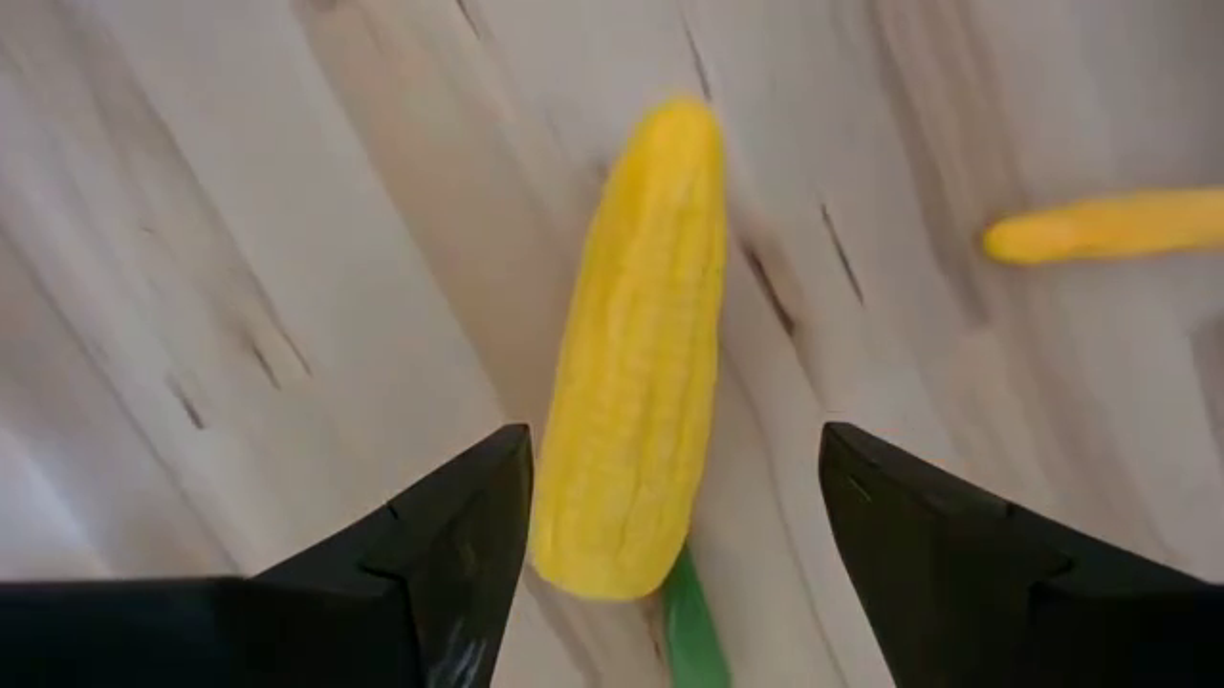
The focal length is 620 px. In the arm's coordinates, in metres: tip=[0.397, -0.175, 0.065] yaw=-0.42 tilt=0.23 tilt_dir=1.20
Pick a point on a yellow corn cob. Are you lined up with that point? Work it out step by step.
Yellow corn cob: at (622, 451)
Going straight down, the gripper lands at: (671, 421)
Error right in the image ≈ -0.011 m
Error up in the image ≈ -0.006 m
Image right, in the arm's axes = (cos(yaw), sin(yaw)) = (cos(-0.42), sin(-0.42)) = (0.913, -0.408)
Image up, in the arm's axes = (-sin(yaw), cos(yaw)) = (0.408, 0.913)
Move = error right × image right + error up × image up = -0.011 × (0.913, -0.408) + (-0.006) × (0.408, 0.913) = (-0.012, -0.001) m
Goal = tip + move = (0.397, -0.175) + (-0.012, -0.001) = (0.385, -0.176) m
Length of the move = √((-0.012)² + (-0.001)²) = 0.012 m
Lined up (within 0.02 m)? 0.012 < 0.02, so yes
